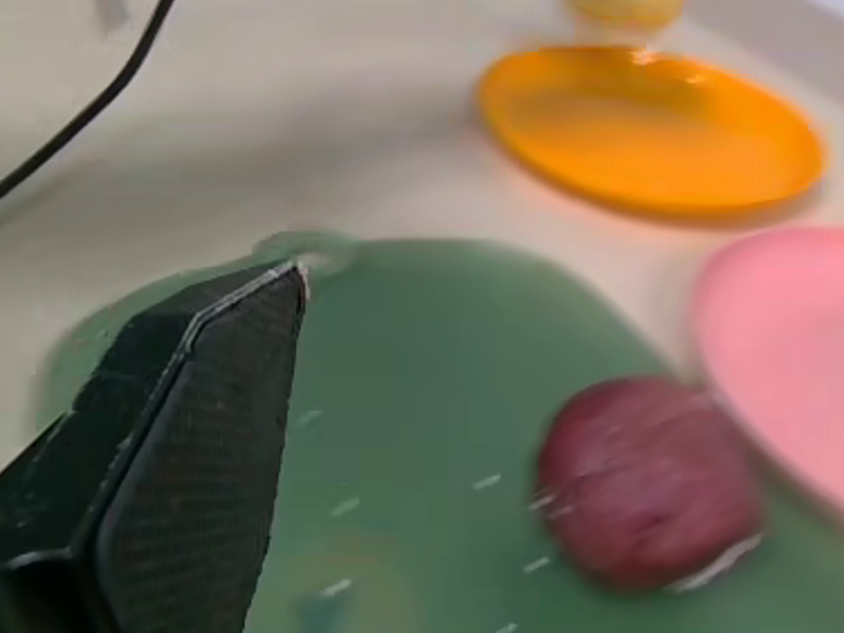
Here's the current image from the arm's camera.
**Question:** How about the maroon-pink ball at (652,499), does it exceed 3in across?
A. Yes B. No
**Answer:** B

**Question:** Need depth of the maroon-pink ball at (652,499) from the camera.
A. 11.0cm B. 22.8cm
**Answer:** B

